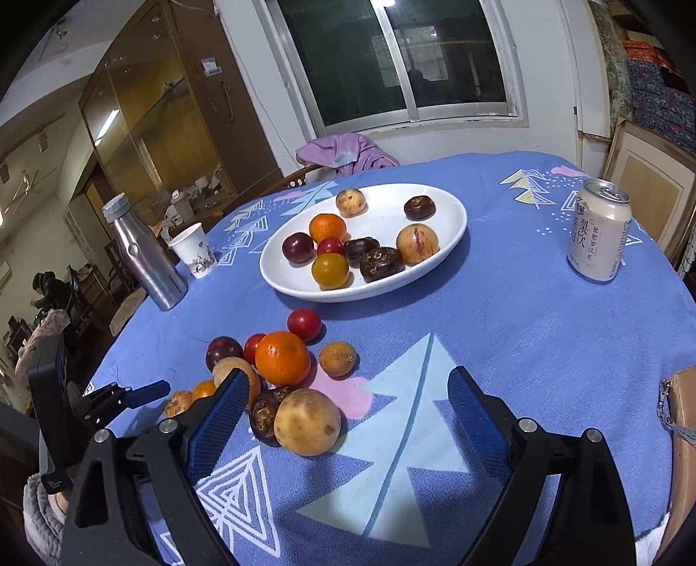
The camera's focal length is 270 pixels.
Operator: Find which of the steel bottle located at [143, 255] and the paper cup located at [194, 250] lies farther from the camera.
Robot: paper cup
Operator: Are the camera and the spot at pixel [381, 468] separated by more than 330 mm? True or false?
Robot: false
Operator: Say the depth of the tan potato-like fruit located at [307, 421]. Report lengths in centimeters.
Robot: 14.9
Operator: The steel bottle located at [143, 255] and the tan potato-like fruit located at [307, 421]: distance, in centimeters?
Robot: 38.9
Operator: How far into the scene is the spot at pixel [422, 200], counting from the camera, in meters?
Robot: 0.332
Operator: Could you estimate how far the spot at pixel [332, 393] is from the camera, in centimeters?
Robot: 20.1
